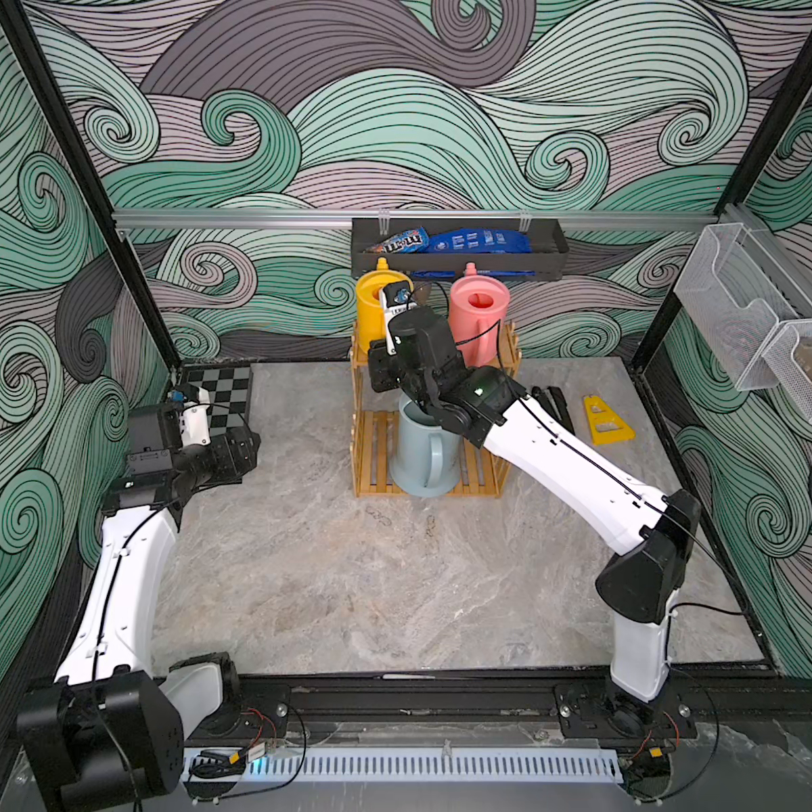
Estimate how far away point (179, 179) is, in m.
0.930
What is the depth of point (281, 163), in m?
0.907
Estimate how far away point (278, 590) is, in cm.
87.2
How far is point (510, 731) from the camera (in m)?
0.729
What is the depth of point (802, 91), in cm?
78.7
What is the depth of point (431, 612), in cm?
84.7
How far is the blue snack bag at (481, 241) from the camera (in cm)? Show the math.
Real span ≈ 19.9 cm
Edge pixels: (430, 241), (532, 241)
Apparent span = 532 − 430 = 102 px
Focal length ≈ 490 px
Depth = focal length × real span / apparent span = 490 × 19.9 / 102 = 95.6 cm
